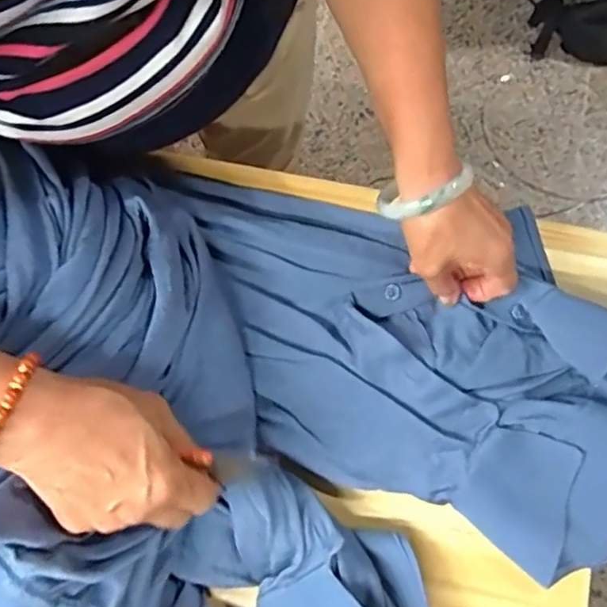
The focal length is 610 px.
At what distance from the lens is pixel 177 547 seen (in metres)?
0.42

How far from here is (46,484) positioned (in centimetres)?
33.9

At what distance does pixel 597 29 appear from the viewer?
1245mm

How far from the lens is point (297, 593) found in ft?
1.38

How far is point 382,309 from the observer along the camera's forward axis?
1.572 ft

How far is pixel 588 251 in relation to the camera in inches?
19.46

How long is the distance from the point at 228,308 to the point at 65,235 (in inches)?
4.73

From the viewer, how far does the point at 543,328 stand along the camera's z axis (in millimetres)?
463

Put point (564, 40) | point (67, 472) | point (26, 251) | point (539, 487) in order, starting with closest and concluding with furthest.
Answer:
point (67, 472) → point (26, 251) → point (539, 487) → point (564, 40)

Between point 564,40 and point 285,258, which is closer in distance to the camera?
point 285,258

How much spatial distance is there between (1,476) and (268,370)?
18.1cm

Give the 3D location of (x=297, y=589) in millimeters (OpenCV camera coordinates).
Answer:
(-3, 192, 421)

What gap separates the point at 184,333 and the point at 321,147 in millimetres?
930

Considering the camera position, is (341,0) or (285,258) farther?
(285,258)

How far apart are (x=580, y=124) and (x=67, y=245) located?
1183 mm

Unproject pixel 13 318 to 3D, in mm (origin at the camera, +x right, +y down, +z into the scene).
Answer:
(-169, 8, 367)

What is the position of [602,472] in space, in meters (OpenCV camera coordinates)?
(0.213, 0.119, 0.431)

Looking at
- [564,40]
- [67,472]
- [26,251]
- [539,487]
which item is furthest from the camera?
[564,40]

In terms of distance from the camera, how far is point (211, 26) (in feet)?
1.22

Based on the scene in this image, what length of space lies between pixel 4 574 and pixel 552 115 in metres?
1.27

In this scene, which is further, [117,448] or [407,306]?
[407,306]

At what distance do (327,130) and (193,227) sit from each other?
880 millimetres

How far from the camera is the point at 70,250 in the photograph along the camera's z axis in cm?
39.1
